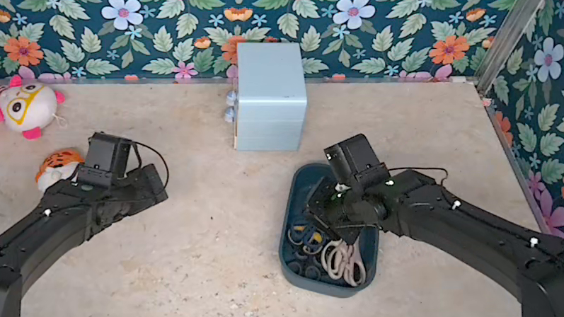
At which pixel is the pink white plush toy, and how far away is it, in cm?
(28, 108), 108.8 cm
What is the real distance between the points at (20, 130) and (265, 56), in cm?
53.5
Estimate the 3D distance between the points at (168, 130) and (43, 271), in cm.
60.6
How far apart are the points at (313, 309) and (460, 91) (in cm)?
66.7
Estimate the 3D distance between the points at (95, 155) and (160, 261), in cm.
30.6
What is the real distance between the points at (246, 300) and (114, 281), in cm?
23.7
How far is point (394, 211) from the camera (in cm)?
64.7
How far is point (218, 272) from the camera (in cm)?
93.3
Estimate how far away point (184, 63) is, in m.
1.23
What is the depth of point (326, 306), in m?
0.89
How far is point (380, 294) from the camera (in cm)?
91.0
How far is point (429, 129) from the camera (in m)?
1.15
